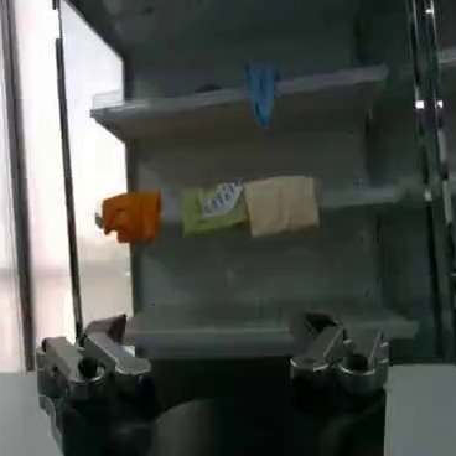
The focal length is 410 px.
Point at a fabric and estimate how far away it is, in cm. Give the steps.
Pixel: (281, 197)
Edge pixels: (248, 209), (316, 199)
Size in pixels = √((316 − 248)² + (209 − 199)²) = 69 px
Real size ≈ 18.7 cm
Distance = focal length × real size / size in pixels = 410 × 18.7 / 69 = 111.1 cm
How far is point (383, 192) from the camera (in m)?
1.105
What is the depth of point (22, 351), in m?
2.031
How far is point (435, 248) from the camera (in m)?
0.975
